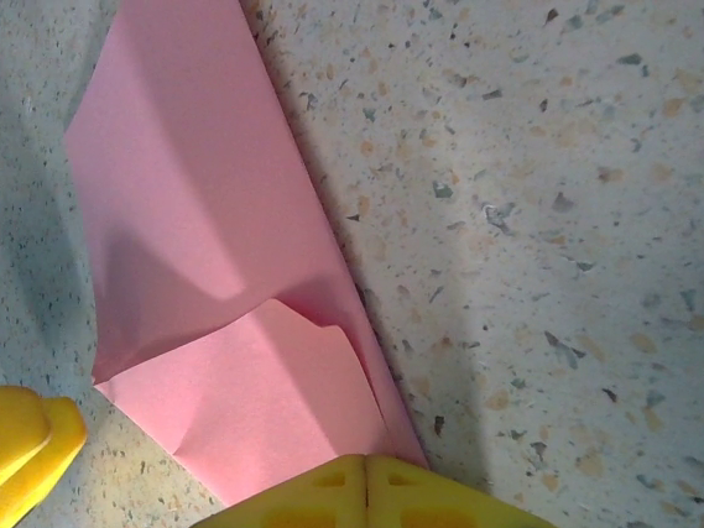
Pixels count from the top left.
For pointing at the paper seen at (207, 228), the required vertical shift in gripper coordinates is up.
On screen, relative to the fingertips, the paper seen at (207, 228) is higher.
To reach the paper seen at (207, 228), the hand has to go left.
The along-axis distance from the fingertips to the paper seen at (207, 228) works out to 5.3 cm.
